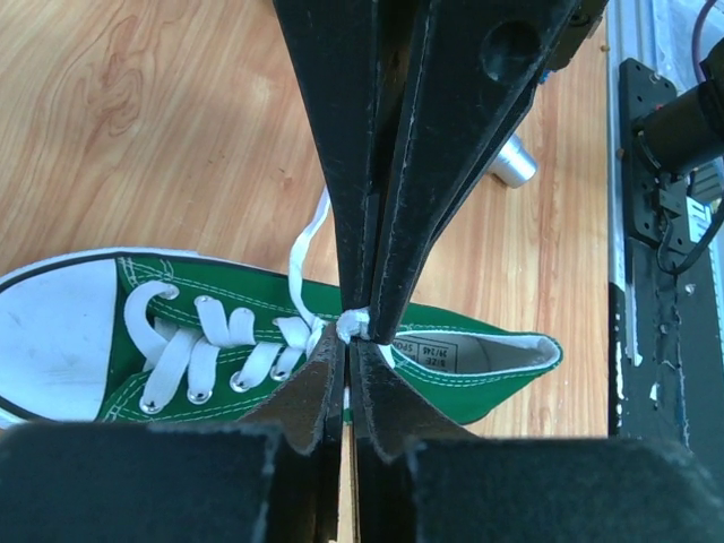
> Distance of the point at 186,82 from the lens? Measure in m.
0.288
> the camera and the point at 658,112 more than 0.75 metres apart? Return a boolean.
false
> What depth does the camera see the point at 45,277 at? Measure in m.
0.194
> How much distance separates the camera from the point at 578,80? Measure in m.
0.454
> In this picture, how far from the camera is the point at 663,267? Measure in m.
0.415
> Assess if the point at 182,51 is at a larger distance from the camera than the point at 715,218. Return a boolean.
false
